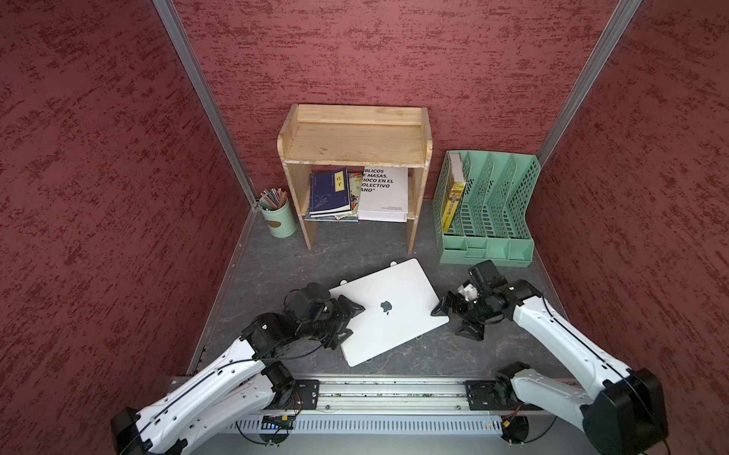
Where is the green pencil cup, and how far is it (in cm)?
(284, 226), 106.6 cm
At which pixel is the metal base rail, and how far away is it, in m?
(304, 405), 0.737 m
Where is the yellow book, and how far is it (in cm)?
(448, 217), 104.8 cm
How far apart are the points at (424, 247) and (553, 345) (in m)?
0.612
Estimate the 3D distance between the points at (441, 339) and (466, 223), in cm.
50.4
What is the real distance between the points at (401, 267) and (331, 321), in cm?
30.6
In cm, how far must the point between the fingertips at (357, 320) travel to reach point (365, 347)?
7.5
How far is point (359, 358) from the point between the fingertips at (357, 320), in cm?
9.7
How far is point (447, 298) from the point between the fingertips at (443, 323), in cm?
10.2
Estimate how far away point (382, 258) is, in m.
1.042
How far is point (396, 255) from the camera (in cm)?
105.7
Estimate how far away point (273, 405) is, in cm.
65.2
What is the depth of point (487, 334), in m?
0.874
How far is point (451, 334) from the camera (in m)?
0.869
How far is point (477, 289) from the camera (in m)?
0.683
